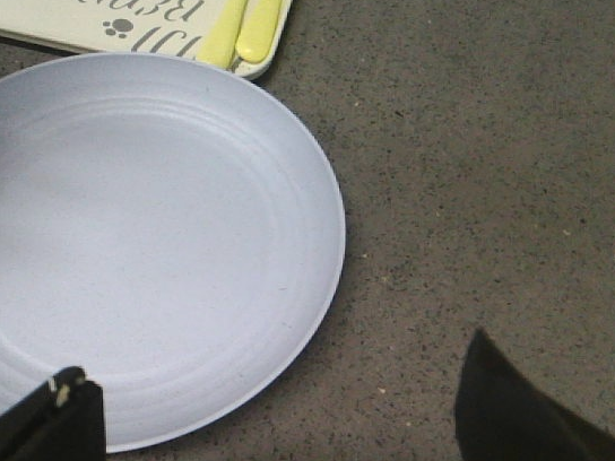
The side offset from the fingertips to the plate located at (127, 217) works out to 8 cm left.
The picture puts the plate located at (127, 217) at a depth of 31 cm.
